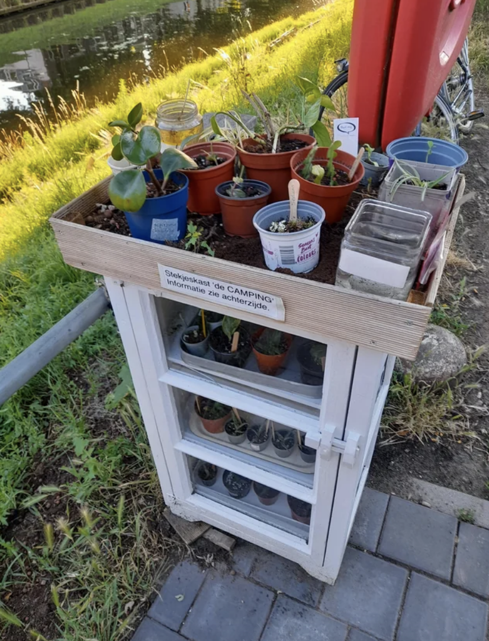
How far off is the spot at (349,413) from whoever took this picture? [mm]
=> 959mm
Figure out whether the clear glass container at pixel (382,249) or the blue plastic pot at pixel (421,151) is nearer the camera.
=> the clear glass container
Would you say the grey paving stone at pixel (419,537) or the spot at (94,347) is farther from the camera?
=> the spot at (94,347)
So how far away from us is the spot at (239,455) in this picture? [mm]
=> 1239mm
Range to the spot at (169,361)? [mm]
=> 1144mm
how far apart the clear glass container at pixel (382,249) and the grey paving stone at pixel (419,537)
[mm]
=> 828mm
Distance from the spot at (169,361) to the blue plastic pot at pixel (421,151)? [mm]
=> 573mm
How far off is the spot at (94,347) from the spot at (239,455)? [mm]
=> 718mm
